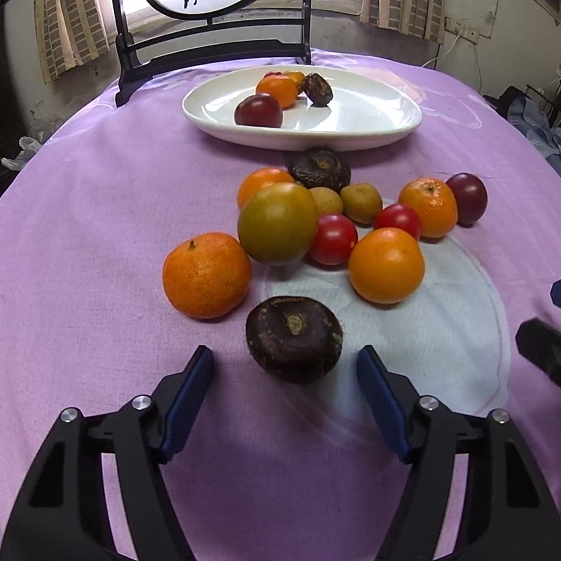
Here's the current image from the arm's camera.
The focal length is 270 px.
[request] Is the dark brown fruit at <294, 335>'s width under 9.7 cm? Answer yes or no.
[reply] Yes.
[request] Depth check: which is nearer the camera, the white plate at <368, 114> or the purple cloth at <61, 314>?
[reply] That would be the purple cloth.
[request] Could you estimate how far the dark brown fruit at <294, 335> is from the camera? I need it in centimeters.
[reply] 10.4 cm or so.
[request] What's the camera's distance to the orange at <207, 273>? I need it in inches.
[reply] Somewhere near 4.3 in.
